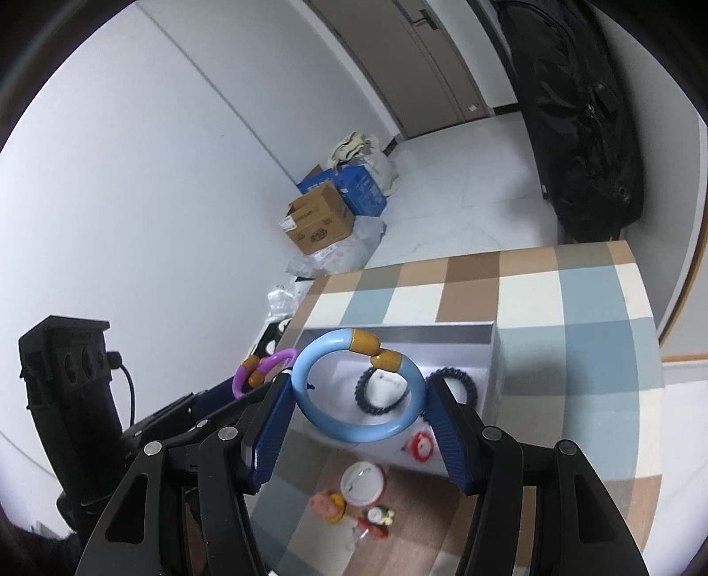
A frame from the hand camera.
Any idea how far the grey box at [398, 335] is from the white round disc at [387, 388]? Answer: 55 mm.
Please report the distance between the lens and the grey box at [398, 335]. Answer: 211 mm.
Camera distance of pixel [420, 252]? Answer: 1054 mm.
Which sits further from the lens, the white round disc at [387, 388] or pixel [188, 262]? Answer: Pixel [188, 262].
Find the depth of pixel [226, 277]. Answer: 1028 mm.
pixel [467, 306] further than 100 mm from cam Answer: Yep.
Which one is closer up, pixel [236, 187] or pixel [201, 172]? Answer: Pixel [201, 172].
